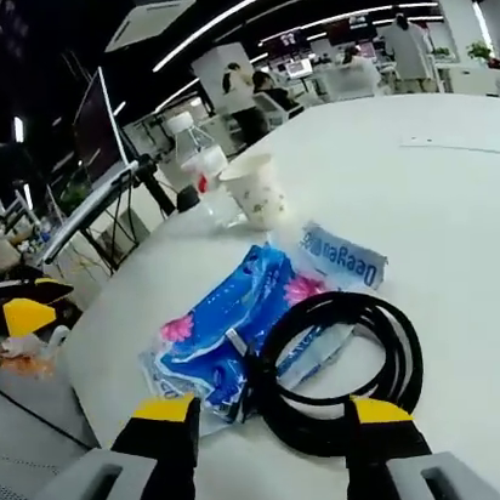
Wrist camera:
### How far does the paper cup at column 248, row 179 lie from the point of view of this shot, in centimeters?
approximately 26.0 centimetres

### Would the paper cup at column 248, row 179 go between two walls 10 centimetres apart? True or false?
true

